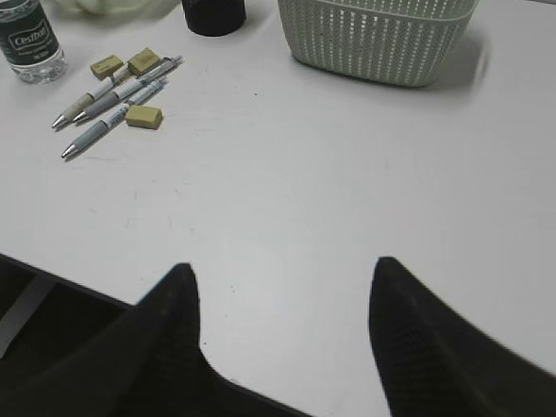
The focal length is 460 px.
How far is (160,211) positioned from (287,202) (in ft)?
0.381

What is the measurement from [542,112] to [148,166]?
1.327ft

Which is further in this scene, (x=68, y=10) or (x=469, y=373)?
(x=68, y=10)

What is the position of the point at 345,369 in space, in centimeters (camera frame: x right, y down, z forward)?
(4.8, 11.5, 33.5)

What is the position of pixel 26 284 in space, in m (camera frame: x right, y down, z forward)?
(-0.621, 0.188, 1.178)

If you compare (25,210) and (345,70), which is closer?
(25,210)

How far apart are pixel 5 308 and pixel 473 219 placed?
3.725ft

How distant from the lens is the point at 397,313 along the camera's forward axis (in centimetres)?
9.8

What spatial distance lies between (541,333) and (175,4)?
576 mm

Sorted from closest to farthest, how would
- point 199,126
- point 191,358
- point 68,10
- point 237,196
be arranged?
point 191,358, point 237,196, point 199,126, point 68,10

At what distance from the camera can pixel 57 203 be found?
44.1 centimetres

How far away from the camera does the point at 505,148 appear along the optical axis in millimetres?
447

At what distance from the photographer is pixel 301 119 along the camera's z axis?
487 mm

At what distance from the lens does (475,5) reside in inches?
17.44

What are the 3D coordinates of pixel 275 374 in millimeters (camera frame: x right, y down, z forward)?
(-2, 119, 336)

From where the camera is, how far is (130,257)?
40.1 cm

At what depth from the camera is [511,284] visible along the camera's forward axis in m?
0.364

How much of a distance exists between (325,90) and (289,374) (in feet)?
1.017

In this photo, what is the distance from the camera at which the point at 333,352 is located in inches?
13.46

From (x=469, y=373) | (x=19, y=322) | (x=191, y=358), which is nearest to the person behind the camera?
(x=469, y=373)

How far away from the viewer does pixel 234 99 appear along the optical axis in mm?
511

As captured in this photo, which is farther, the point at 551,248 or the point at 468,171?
the point at 468,171

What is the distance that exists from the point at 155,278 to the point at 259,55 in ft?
1.000
